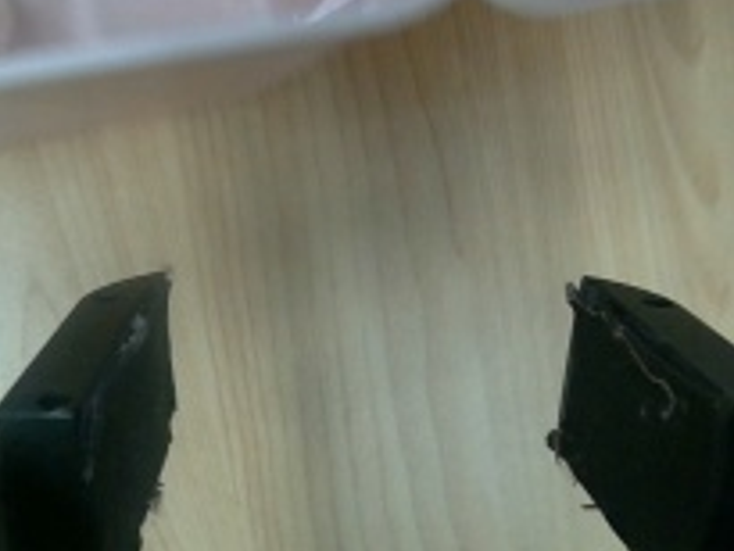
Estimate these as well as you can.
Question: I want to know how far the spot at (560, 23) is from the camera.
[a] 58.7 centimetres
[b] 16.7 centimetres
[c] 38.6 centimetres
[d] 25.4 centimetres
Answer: [d] 25.4 centimetres

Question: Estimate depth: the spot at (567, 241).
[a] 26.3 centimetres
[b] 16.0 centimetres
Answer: [a] 26.3 centimetres

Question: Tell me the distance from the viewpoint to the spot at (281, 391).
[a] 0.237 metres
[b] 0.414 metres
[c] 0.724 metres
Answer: [a] 0.237 metres

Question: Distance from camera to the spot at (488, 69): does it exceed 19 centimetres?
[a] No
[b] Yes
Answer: [b] Yes

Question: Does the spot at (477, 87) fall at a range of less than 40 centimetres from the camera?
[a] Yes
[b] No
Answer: [a] Yes

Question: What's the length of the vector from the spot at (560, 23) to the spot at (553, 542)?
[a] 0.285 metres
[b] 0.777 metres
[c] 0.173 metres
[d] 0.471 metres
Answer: [c] 0.173 metres

